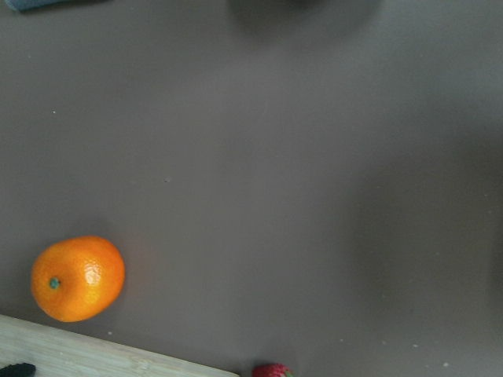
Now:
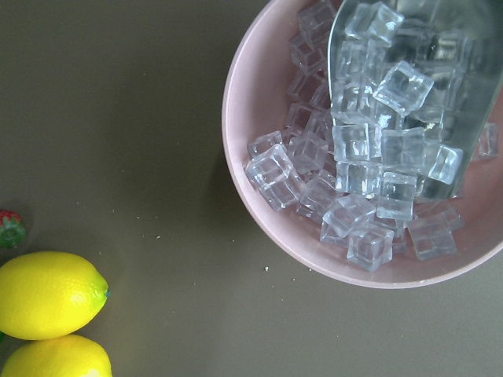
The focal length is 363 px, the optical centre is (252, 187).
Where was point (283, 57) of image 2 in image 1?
out of view
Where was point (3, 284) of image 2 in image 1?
out of view
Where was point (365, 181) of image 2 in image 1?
out of view
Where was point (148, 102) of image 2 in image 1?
[392, 216]
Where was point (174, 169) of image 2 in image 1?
[443, 283]
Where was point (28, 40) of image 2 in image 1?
[247, 181]
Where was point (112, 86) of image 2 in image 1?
[347, 207]
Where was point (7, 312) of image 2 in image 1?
out of view
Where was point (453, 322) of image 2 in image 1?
out of view
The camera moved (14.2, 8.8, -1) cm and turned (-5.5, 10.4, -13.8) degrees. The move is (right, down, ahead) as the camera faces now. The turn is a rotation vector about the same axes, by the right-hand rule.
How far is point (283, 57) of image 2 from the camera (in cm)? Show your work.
Same point in image 1: out of view, so can't triangulate
Depth by eye ≈ 26.0 cm
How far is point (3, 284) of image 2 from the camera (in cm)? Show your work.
Same point in image 1: out of view, so can't triangulate
Depth by eye ≈ 26.2 cm
